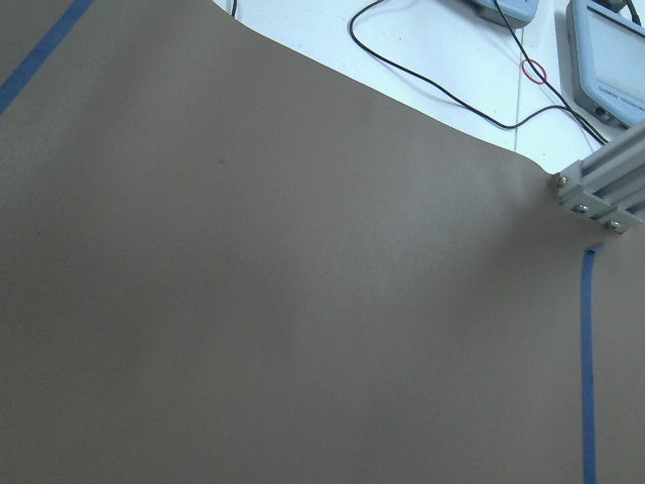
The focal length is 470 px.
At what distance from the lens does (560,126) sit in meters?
0.60

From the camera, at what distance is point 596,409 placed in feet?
1.01

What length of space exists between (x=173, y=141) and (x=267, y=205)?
67 mm

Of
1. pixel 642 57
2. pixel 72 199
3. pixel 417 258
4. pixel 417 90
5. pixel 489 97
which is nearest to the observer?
pixel 72 199

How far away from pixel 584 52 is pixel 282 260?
60.2 cm

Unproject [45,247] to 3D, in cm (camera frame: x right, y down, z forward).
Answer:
(-13.7, 0.1, 23.1)

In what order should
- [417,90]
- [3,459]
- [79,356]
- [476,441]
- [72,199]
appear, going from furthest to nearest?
1. [417,90]
2. [476,441]
3. [72,199]
4. [79,356]
5. [3,459]

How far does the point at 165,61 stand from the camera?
0.30 metres

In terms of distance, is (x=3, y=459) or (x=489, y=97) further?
(x=489, y=97)

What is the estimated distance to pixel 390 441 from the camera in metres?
0.25

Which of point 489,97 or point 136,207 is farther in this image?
point 489,97

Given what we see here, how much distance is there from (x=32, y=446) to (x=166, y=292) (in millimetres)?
87

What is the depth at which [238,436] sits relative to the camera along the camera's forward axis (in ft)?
0.75

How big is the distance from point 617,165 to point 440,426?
220 millimetres

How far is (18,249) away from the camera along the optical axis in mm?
227

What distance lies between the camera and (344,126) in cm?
33.1

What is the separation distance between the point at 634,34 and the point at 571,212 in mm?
531

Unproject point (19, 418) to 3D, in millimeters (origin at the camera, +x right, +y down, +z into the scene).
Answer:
(-130, 75, 200)

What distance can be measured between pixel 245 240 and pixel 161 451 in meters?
0.12

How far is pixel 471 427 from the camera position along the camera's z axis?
0.892ft

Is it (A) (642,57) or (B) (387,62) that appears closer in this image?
(B) (387,62)

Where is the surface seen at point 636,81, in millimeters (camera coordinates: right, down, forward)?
(444, -232, 660)

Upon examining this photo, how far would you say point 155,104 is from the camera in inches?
11.23
